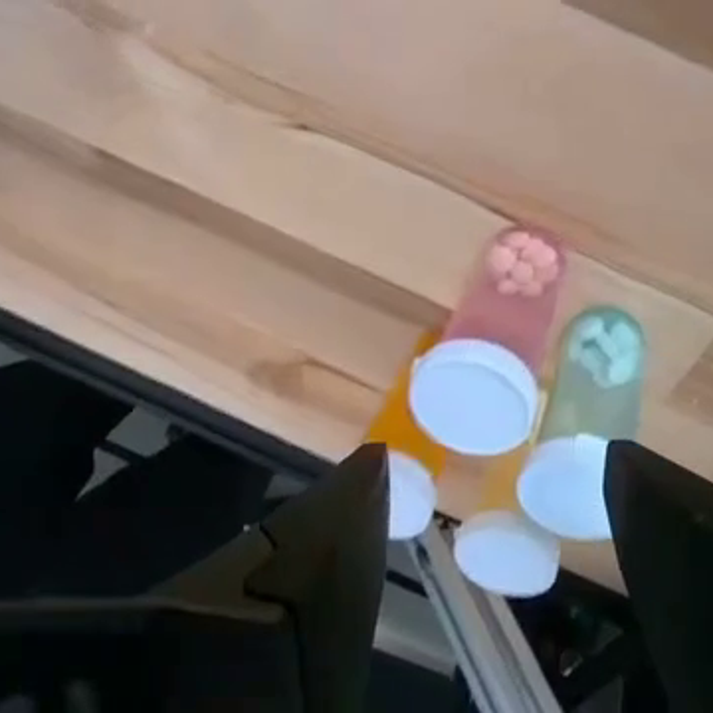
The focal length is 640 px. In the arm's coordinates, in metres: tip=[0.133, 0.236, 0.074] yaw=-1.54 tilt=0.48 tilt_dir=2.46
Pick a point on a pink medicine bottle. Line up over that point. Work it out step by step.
Pink medicine bottle: at (476, 385)
Going straight down, the gripper lands at: (589, 228)
Error right in the image ≈ -0.012 m
Error up in the image ≈ -0.006 m
Image right, in the arm's axes = (cos(yaw), sin(yaw)) = (cos(-1.54), sin(-1.54)) = (0.031, -1.000)
Image up, in the arm's axes = (-sin(yaw), cos(yaw)) = (1.000, 0.031)
Move = error right × image right + error up × image up = -0.012 × (0.031, -1.000) + (-0.006) × (1.000, 0.031) = (-0.006, 0.012) m
New position = tip + move = (0.133, 0.236) + (-0.006, 0.012) = (0.127, 0.248) m
Length of the move = √((-0.006)² + 0.012²) = 0.013 m
Already lined up (within 0.02 m)? 0.013 < 0.02, so yes
